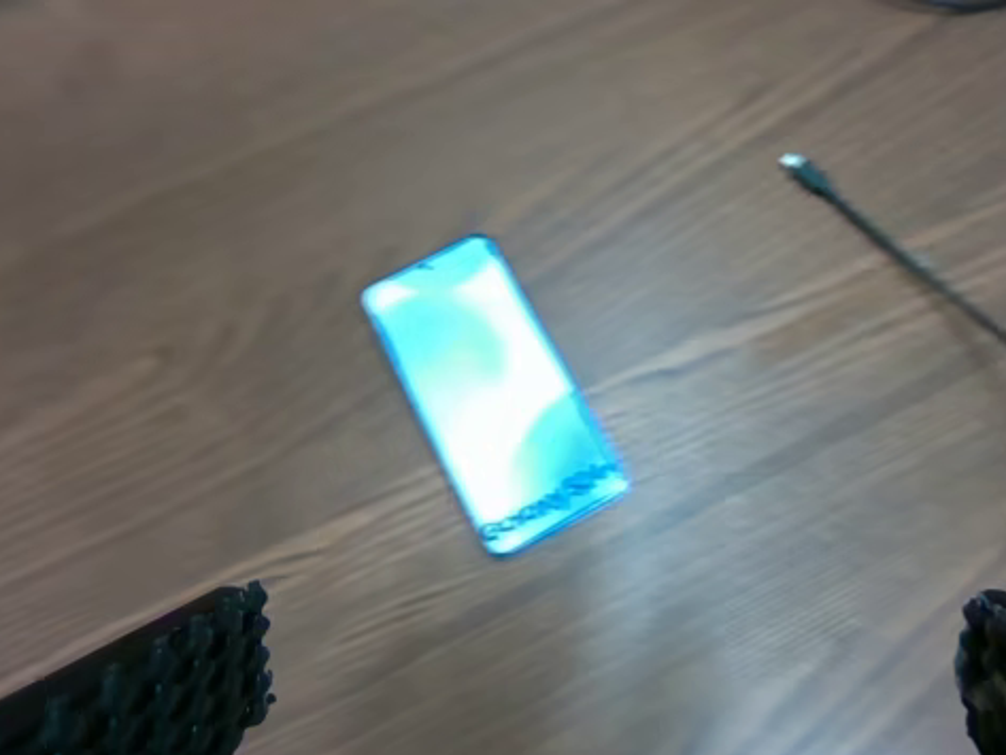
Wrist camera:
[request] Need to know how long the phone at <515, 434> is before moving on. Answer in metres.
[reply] 0.157
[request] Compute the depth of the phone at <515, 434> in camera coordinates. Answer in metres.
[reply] 0.341
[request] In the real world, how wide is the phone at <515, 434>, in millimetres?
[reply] 74
